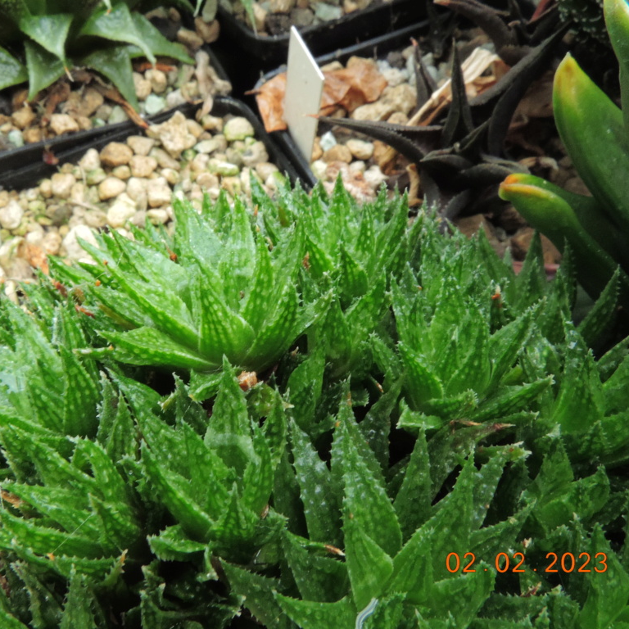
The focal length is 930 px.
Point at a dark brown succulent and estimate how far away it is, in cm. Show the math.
Pixel: (463, 134)
Opposite edges: (419, 171), (565, 32)
Size in the image = sqrt((565 - 419)**2 + (171 - 32)**2) = 202 px
Actual size ~ 3.8 cm
Distance from the camera = focal length * actual size / size in the image = 930 * 3.8 / 202 = 17.5 cm
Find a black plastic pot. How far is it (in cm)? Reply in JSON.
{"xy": [119, 134], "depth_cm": 21.0}
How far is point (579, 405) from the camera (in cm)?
10.2
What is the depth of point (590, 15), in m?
0.160
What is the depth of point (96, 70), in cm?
21.5
